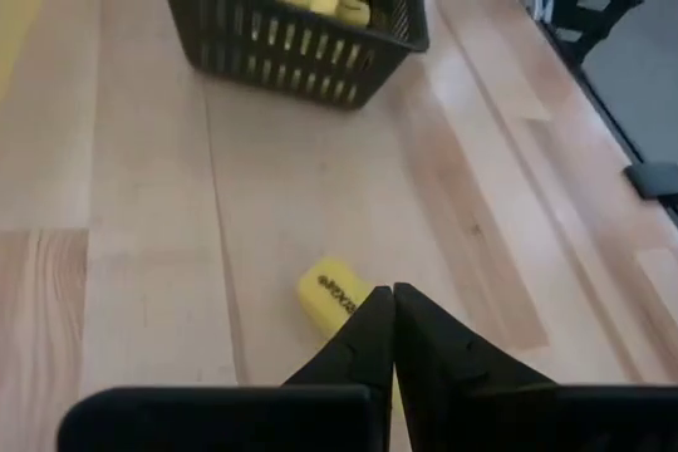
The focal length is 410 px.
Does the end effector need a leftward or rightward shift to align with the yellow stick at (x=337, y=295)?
Left for the yellow stick at (x=337, y=295).
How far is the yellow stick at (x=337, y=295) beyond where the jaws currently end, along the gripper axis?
Close to 32 millimeters.
